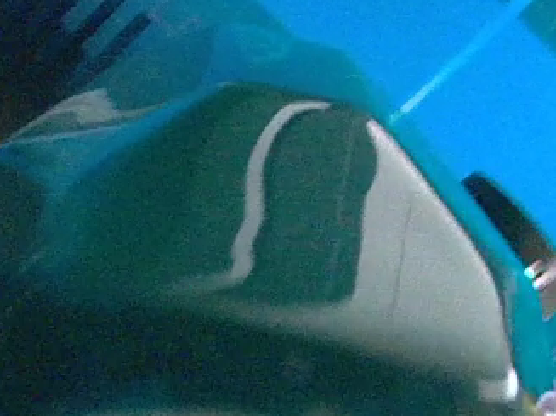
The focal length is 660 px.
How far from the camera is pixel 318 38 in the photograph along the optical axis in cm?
74.4

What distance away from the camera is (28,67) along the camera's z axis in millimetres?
799

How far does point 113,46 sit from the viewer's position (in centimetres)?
78.2

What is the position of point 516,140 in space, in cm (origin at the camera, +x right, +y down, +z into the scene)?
(25.8, -7.4, 71.6)

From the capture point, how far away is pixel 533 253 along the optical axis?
0.262 metres

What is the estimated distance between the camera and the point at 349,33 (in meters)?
0.738

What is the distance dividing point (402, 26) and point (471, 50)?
8.1 centimetres

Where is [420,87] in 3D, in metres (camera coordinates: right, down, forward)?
(0.158, -0.134, 0.729)

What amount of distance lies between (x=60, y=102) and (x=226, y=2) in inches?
9.31

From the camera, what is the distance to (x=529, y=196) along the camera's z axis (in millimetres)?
716

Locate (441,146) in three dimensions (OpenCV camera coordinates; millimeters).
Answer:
(180, -68, 728)

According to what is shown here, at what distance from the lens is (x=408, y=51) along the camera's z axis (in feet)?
2.392

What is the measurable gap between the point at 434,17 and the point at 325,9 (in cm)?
12.2

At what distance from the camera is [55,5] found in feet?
2.593

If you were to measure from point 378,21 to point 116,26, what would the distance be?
0.311 m

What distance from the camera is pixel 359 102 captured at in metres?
0.740
